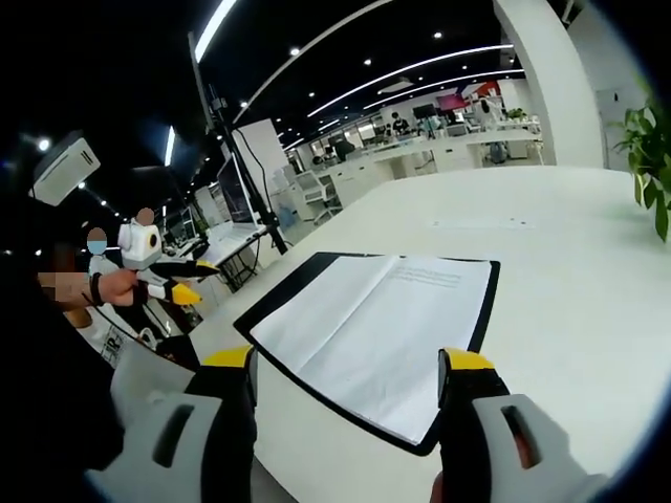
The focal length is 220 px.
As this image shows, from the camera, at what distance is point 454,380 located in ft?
0.212

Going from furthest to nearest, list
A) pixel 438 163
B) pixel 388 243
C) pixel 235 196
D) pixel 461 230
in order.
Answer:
pixel 438 163 → pixel 235 196 → pixel 388 243 → pixel 461 230

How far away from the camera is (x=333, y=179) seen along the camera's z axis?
301.2cm

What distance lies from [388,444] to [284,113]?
590.1 centimetres

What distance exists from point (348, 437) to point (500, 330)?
0.219 meters

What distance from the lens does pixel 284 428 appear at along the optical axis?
207 mm

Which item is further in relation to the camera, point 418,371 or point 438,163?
point 438,163

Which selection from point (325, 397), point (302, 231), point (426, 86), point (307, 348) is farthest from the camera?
point (426, 86)

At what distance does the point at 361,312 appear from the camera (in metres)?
0.343

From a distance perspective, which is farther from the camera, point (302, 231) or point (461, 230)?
point (302, 231)

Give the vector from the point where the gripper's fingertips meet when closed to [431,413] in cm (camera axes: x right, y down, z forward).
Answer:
(8.2, 9.3, 4.0)

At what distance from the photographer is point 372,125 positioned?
16.626 feet

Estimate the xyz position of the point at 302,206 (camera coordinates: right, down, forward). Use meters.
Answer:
(-0.706, -0.849, 3.713)

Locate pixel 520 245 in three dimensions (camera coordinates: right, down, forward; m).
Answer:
(0.334, -0.020, 0.321)

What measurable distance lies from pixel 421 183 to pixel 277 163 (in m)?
4.134

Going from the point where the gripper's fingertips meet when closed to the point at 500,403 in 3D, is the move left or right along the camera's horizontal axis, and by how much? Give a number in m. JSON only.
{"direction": "right", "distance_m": 0.044}

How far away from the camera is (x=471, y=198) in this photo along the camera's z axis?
1.918ft

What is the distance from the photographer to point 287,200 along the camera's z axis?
4031 mm

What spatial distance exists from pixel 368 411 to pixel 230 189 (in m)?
0.749

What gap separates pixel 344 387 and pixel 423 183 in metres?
0.894

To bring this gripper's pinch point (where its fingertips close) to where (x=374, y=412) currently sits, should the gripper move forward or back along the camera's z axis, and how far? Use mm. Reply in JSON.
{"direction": "forward", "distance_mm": 60}

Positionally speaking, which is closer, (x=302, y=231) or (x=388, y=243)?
(x=388, y=243)

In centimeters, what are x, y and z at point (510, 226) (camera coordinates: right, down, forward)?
(36.4, -6.4, 38.3)

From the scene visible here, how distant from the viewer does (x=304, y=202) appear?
361.2cm

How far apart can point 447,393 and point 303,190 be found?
371.3 cm

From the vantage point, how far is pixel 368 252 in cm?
53.4

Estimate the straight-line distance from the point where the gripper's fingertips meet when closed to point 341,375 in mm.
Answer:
152
